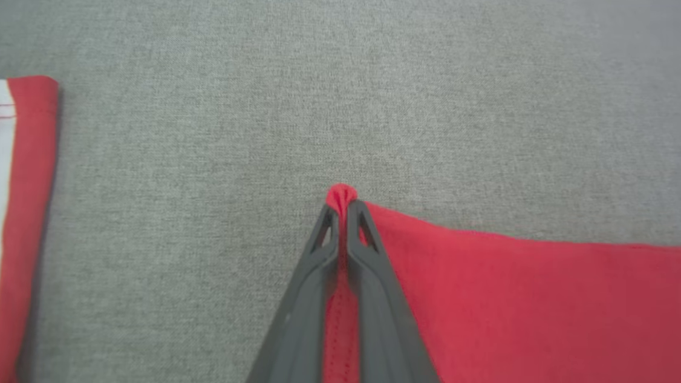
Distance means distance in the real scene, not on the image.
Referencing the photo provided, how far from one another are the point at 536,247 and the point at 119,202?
17.4 cm

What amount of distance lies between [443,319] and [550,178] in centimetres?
8.3

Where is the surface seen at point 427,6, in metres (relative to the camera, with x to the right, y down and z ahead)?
(0.049, -0.105, 0.160)

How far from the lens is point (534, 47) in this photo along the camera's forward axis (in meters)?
0.16

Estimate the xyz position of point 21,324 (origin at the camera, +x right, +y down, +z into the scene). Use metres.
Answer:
(-0.110, 0.046, 0.096)

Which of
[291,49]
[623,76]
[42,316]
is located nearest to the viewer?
[42,316]

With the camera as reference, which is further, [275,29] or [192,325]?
[275,29]

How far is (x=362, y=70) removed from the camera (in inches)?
5.56

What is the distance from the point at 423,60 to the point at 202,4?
118 mm

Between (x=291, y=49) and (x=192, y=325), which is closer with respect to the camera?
(x=192, y=325)

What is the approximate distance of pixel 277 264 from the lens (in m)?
0.11

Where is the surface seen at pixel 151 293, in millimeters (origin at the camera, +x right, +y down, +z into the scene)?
(-70, 38, 108)

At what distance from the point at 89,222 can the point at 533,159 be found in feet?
0.63

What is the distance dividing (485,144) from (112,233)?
6.39 inches

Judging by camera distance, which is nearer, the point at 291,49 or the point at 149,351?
the point at 149,351

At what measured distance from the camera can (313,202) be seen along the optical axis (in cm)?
12.1

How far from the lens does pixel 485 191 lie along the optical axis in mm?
130

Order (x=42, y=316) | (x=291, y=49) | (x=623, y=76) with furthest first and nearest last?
(x=623, y=76) → (x=291, y=49) → (x=42, y=316)

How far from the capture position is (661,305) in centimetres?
12.5

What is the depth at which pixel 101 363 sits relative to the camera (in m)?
0.10

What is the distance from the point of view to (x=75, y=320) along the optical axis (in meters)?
0.10

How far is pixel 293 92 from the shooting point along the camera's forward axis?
0.13 metres

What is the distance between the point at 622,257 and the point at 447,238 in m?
0.08
